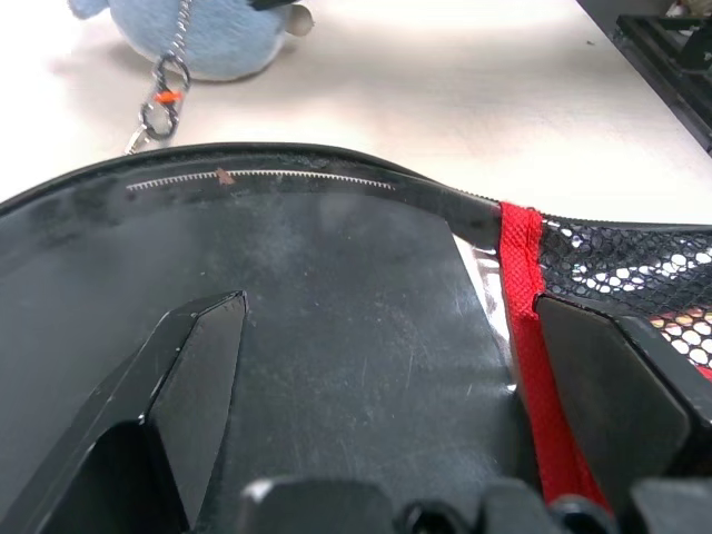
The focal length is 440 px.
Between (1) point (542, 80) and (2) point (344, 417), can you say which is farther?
(1) point (542, 80)

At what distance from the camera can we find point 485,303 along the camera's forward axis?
114 millimetres

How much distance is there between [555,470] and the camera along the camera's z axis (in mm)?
87

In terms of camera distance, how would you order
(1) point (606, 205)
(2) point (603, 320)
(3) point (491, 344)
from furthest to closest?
(1) point (606, 205)
(3) point (491, 344)
(2) point (603, 320)

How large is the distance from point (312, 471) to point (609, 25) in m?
0.309

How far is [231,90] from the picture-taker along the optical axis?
207 mm

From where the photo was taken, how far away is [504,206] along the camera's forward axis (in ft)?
0.417

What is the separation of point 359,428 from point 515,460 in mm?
33

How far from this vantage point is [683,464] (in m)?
0.060

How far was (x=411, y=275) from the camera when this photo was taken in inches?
4.67

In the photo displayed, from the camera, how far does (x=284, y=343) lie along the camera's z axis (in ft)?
0.346

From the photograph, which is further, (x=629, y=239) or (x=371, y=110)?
(x=371, y=110)

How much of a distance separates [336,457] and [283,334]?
0.031 meters

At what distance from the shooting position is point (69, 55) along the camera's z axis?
0.227 meters

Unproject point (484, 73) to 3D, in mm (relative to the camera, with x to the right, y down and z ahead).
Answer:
(68, -104, 230)

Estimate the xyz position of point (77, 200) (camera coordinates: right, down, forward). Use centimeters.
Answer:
(-8.2, -2.1, 12.9)

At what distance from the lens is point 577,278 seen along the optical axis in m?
0.118

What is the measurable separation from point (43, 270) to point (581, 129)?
21.6cm

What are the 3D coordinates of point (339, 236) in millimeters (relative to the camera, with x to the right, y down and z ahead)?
(-4, -10, 126)

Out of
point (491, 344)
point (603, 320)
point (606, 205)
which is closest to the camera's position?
point (603, 320)

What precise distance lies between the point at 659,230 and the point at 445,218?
0.059 m

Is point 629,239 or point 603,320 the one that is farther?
point 629,239
